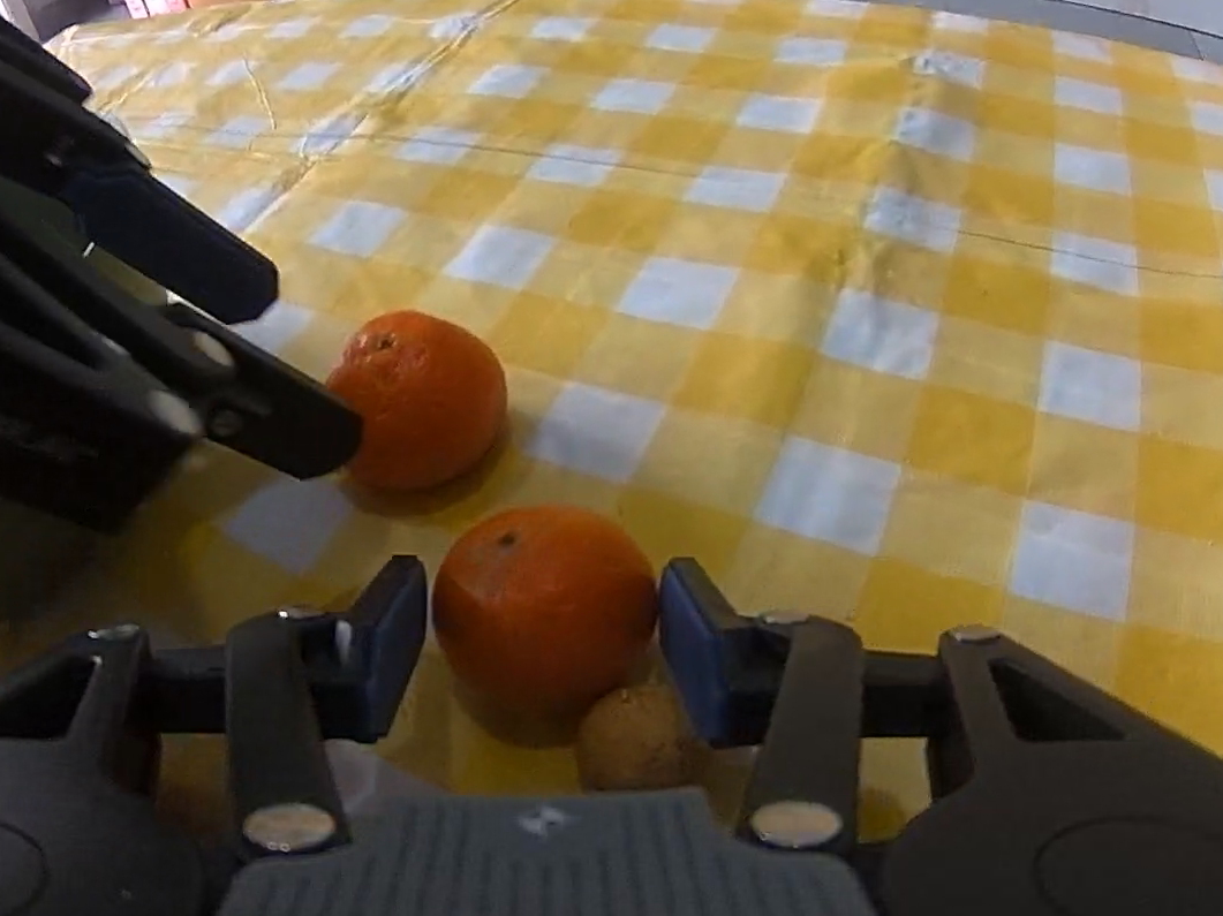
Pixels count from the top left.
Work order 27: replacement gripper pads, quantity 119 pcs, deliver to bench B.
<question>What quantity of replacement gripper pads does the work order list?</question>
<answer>119 pcs</answer>
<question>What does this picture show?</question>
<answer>Two black grippers are close to two orange citrus fruits on a yellow and white checked tablecloth.</answer>
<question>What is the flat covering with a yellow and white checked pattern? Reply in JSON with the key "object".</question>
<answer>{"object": "tablecloth"}</answer>
<question>Ignore everything else; how wide is the orange at pixel (544, 612), in inches?</question>
<answer>~1.5 inches</answer>
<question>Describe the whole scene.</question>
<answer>A gripper's two jaws are on either side of an orange citrus fruit, with a small brownish round object next to it. A second orange fruit sits further back to the left, near another black gripper that reaches in from the left edge. Everything rests on a yellow and white checked cloth.</answer>
